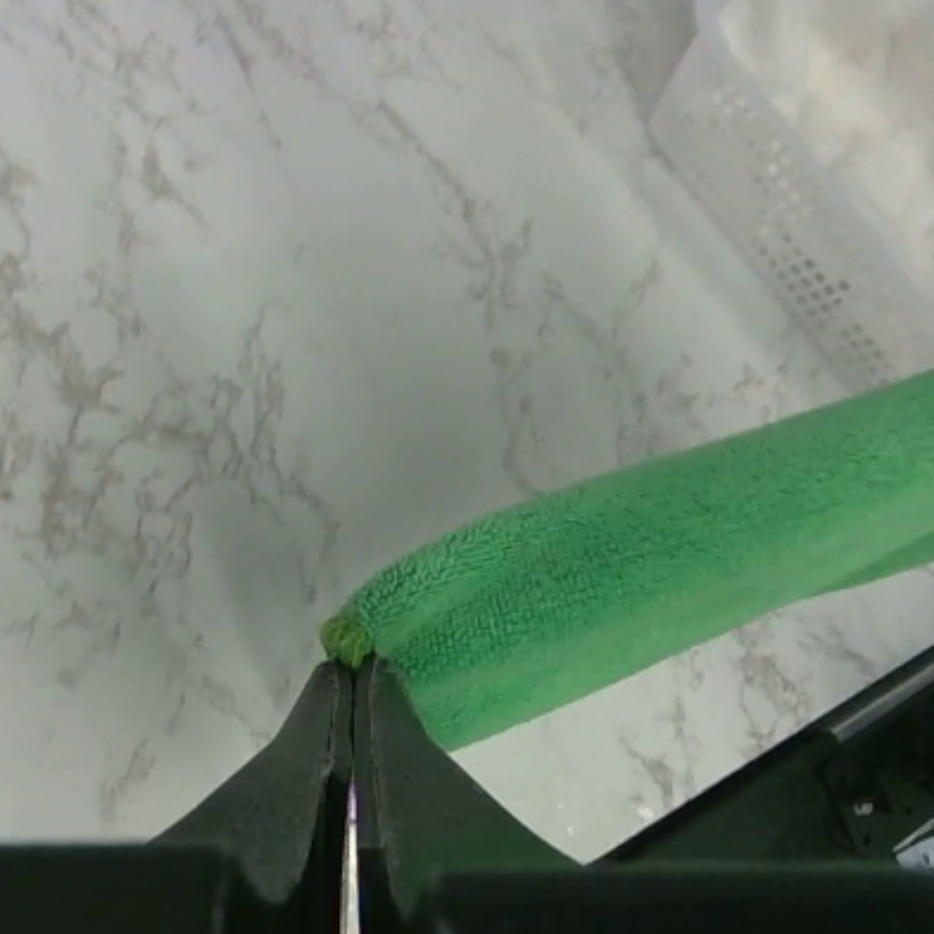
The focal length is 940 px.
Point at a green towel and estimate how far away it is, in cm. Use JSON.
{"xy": [573, 588], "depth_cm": 15.9}
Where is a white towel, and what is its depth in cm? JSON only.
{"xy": [906, 86], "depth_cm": 61.9}
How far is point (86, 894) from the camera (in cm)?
3.3
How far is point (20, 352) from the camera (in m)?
0.447
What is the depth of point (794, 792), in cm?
56.8
